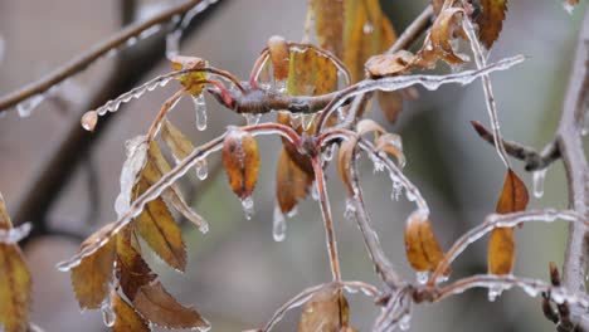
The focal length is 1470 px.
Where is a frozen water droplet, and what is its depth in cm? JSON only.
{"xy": [278, 225], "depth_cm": 62.6}
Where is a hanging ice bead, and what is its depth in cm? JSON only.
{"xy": [200, 112], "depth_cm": 58.7}
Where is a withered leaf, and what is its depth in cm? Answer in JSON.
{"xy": [506, 234], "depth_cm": 49.2}
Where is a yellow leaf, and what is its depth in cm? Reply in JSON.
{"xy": [241, 162], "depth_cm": 48.7}
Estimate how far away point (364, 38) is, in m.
0.678
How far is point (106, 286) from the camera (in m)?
0.505
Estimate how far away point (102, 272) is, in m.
0.504
